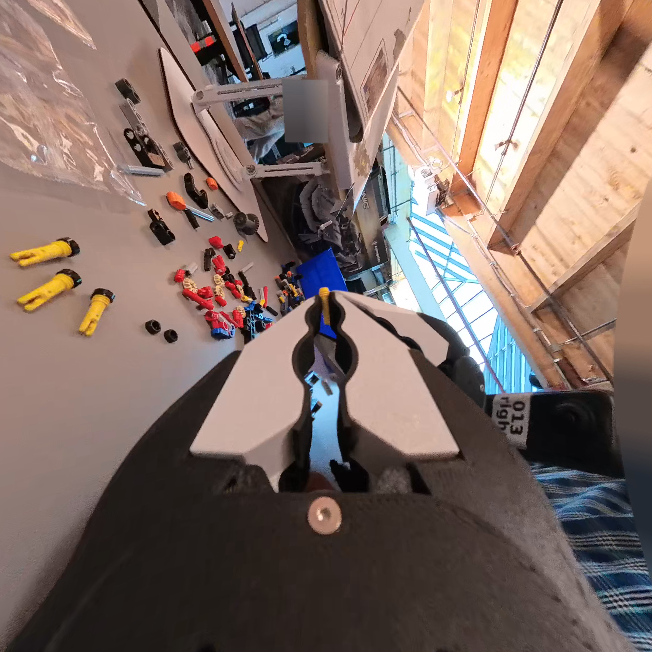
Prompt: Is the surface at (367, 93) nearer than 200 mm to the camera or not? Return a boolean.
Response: False

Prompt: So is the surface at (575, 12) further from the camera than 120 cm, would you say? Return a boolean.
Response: True

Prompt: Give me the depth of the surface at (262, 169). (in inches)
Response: 18.6 in.

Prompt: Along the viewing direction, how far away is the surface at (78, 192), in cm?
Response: 13.8 cm.

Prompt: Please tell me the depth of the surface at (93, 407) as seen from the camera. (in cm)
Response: 10.6 cm.

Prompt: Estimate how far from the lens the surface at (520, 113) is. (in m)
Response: 3.198 m.

